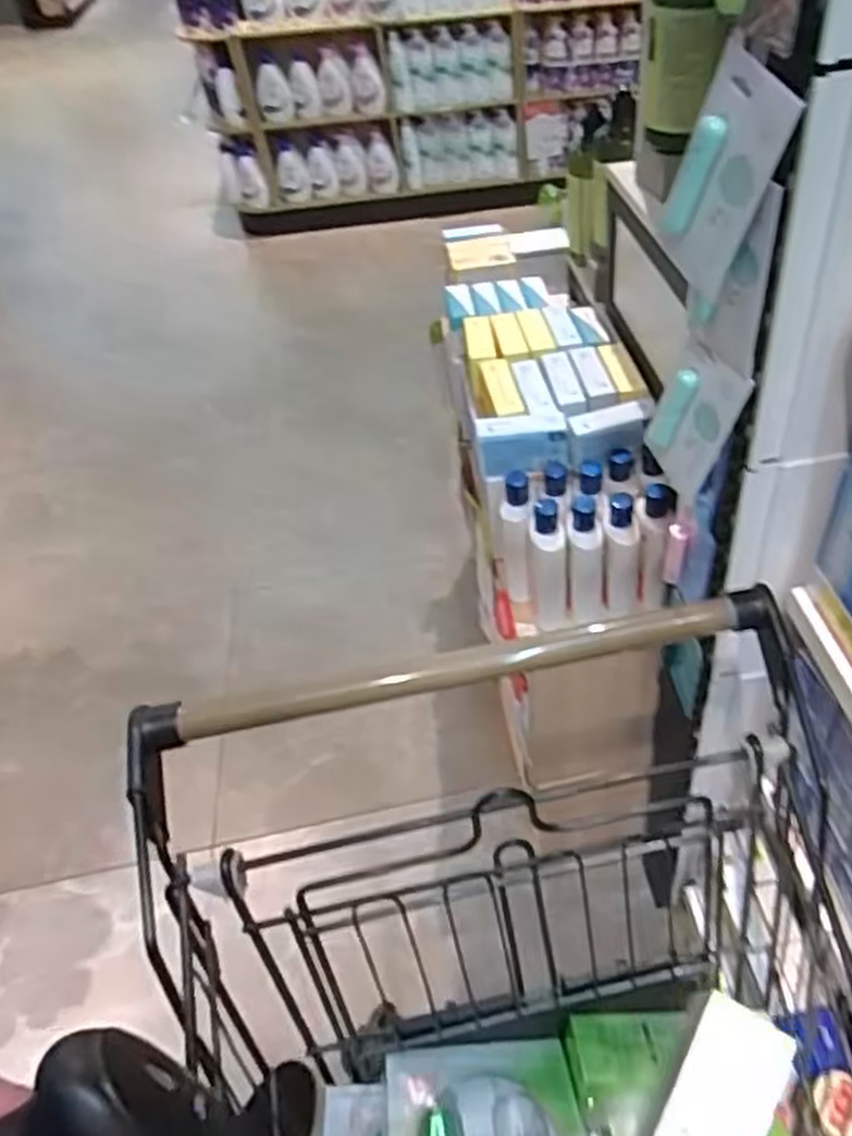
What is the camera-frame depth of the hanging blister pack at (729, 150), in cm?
52.5
